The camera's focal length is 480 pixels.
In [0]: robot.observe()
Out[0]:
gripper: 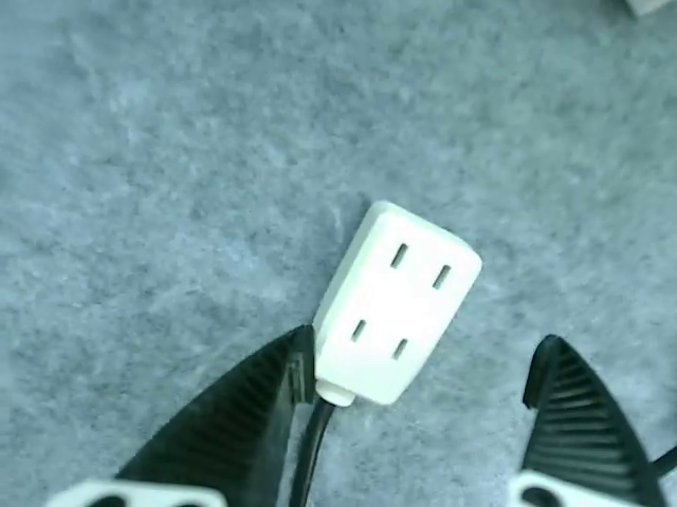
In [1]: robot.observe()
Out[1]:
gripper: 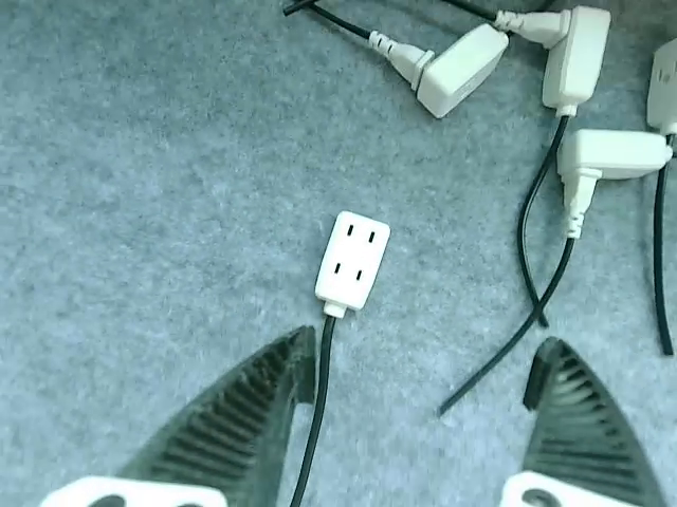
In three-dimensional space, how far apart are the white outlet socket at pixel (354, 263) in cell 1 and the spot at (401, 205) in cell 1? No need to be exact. about 2 inches
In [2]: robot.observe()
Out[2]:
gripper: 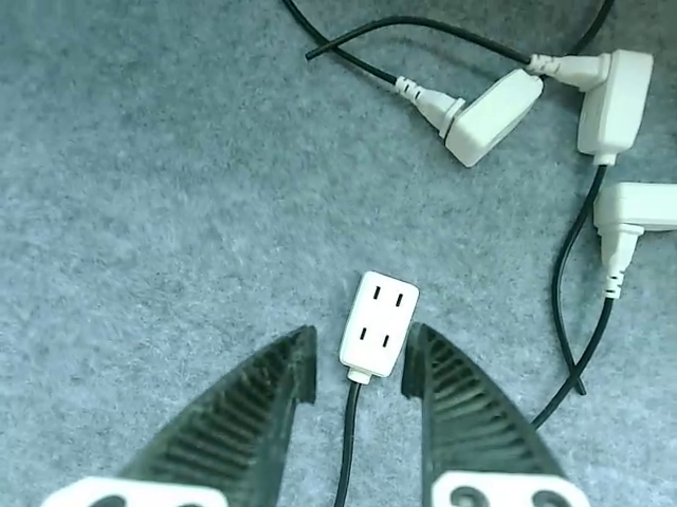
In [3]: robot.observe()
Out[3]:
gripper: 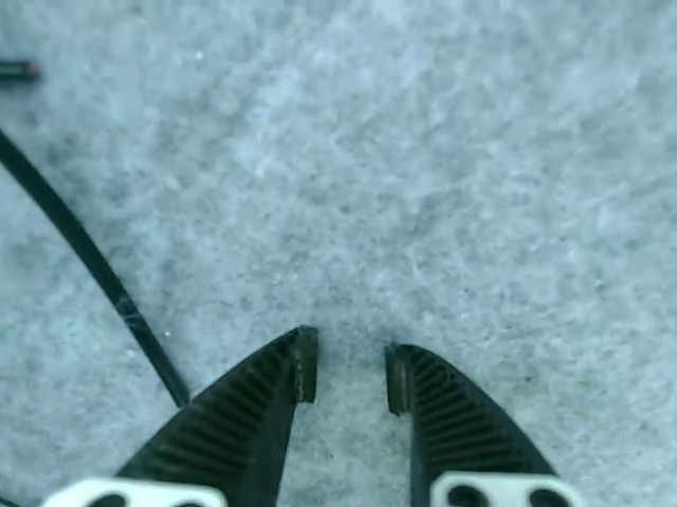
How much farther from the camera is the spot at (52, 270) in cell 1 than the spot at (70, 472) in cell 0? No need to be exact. 5 inches
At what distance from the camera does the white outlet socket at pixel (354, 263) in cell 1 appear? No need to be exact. about 10 inches
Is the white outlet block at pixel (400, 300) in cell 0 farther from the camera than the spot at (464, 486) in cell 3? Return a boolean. true
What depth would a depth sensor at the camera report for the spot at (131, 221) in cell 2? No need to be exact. about 10 inches
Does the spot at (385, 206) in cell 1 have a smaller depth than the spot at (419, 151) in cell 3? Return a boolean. false
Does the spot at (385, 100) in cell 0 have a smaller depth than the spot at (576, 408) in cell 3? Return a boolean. true
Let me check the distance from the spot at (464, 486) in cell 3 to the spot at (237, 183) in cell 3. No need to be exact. about 4 inches
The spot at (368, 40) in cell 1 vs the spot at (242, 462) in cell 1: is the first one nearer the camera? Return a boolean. false
